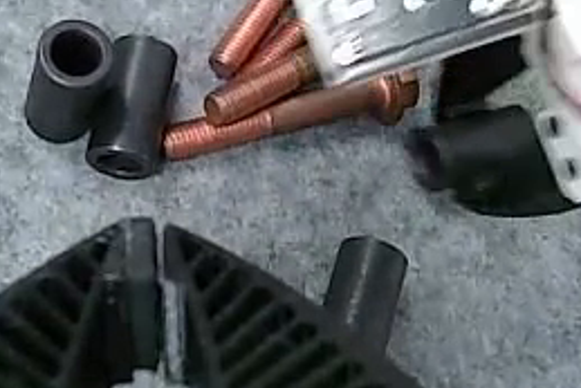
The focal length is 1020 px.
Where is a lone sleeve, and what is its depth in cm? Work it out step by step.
Location: (360, 288)
Endpoints: (329, 283), (398, 301)
Size in the image = sqrt((398 - 329)**2 + (301 - 283)**2) = 71 px
True size ~ 1.7 cm
Depth = focal length * true size / size in the image = 1020 * 1.7 / 71 = 24.4 cm
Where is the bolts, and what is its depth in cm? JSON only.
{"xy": [292, 79], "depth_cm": 25.7}
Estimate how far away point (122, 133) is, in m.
0.24
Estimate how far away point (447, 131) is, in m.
0.25
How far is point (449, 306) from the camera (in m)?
0.26
